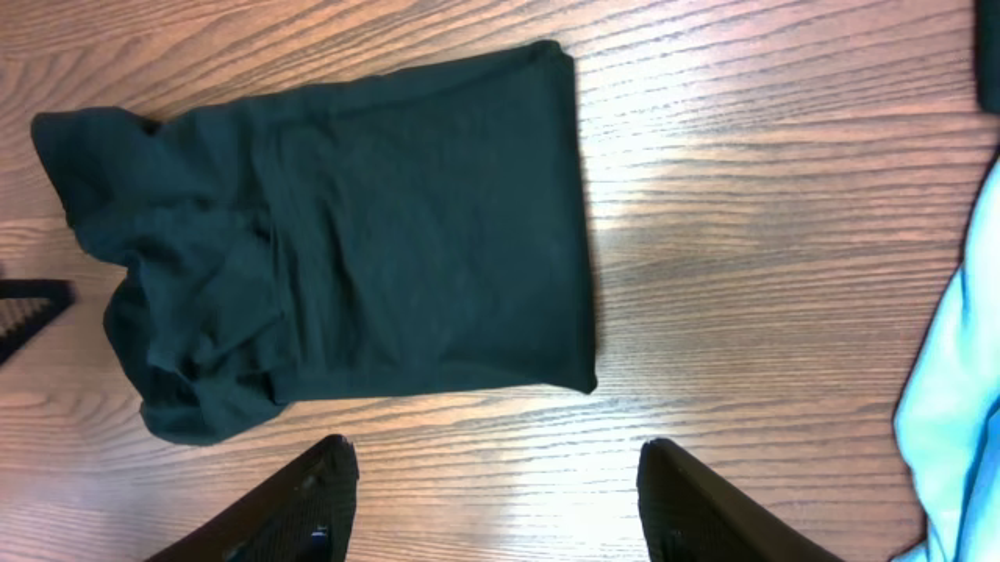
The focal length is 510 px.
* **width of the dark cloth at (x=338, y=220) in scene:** 9 in
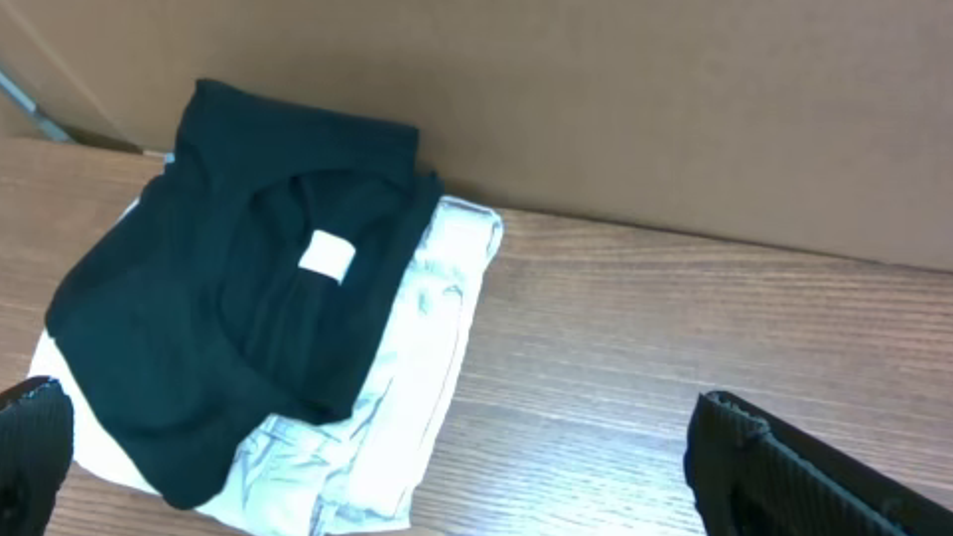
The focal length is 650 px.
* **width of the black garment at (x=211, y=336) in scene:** 7 in
